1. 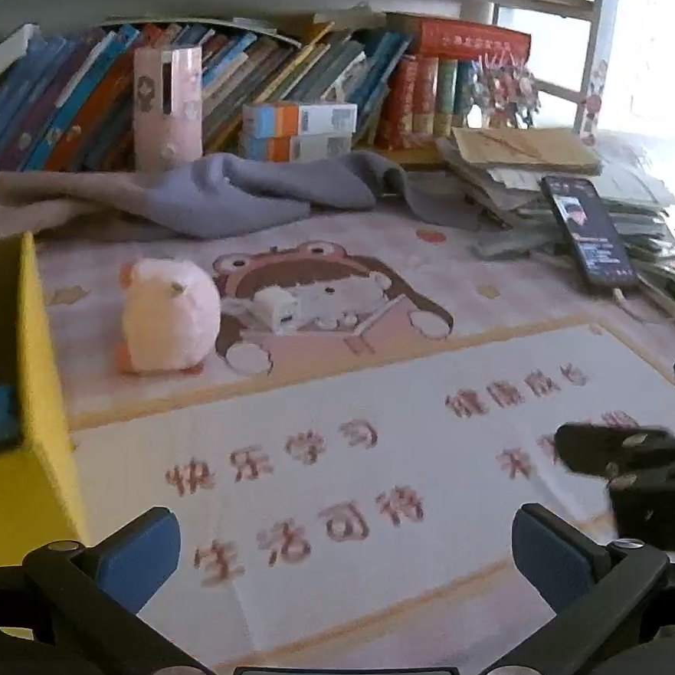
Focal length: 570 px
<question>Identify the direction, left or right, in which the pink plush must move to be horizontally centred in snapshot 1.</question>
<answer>right</answer>
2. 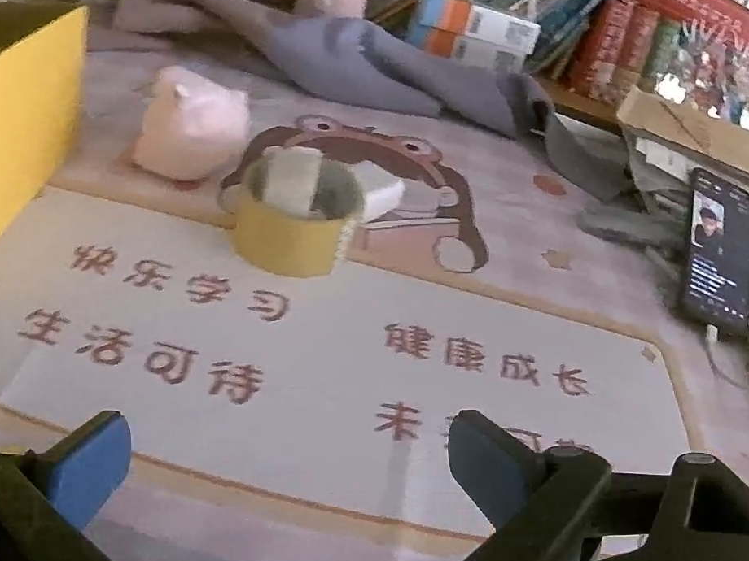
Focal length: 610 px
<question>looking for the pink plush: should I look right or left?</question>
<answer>left</answer>
